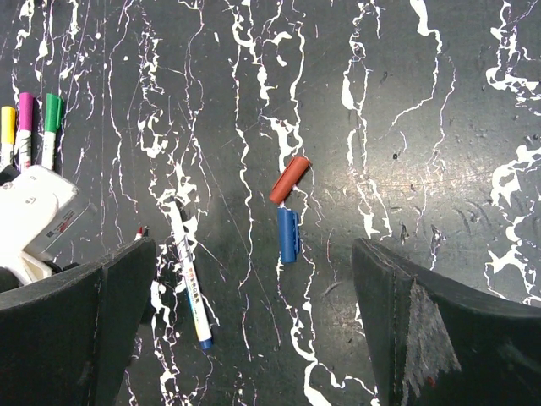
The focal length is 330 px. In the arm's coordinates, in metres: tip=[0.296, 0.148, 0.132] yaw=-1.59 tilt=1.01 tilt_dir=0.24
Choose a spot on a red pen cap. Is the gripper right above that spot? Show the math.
Red pen cap: at (299, 164)
Going straight down, the gripper lands at: (313, 239)
Offset right in the picture ~ -0.008 m
Offset up in the picture ~ 0.057 m
Picture right, in the arm's axes = (cos(yaw), sin(yaw)) = (cos(-1.59), sin(-1.59)) = (-0.019, -1.000)
Picture up, in the arm's axes = (-sin(yaw), cos(yaw)) = (1.000, -0.019)
Move = offset right * picture right + offset up * picture up = -0.008 * (-0.019, -1.000) + 0.057 * (1.000, -0.019) = (0.057, 0.007) m
Goal = tip + move = (0.296, 0.148) + (0.057, 0.007) = (0.353, 0.155) m
Distance to move = sqrt(0.057**2 + 0.007**2) = 0.057 m
Lined up (within 0.02 m)? 0.057 >= 0.02, so no
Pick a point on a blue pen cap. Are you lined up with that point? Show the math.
Blue pen cap: at (288, 217)
Going straight down, the gripper lands at: (313, 239)
Offset right in the picture ~ -0.017 m
Offset up in the picture ~ 0.017 m
Picture right, in the arm's axes = (cos(yaw), sin(yaw)) = (cos(-1.59), sin(-1.59)) = (-0.019, -1.000)
Picture up, in the arm's axes = (-sin(yaw), cos(yaw)) = (1.000, -0.019)
Move = offset right * picture right + offset up * picture up = -0.017 * (-0.019, -1.000) + 0.017 * (1.000, -0.019) = (0.017, 0.017) m
Goal = tip + move = (0.296, 0.148) + (0.017, 0.017) = (0.313, 0.165) m
Distance to move = sqrt(0.017**2 + 0.017**2) = 0.024 m
Lined up (within 0.02 m)? 0.024 >= 0.02, so no
